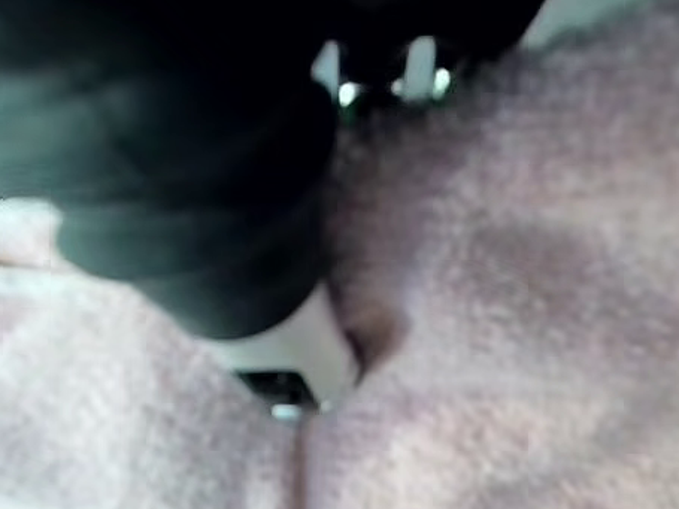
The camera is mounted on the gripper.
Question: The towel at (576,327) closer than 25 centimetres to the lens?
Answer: Yes.

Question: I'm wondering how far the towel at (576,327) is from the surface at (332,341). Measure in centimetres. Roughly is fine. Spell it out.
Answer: Seven centimetres.

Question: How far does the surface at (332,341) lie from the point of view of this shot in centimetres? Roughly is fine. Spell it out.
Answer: Eleven centimetres.

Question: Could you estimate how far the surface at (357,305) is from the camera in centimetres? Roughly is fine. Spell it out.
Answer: Thirteen centimetres.

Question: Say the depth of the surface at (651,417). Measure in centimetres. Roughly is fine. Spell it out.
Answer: Thirteen centimetres.

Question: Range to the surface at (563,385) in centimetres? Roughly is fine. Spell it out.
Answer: Thirteen centimetres.

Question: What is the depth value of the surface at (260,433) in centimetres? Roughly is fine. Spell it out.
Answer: Thirteen centimetres.

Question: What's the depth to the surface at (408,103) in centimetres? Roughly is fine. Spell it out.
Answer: Twelve centimetres.

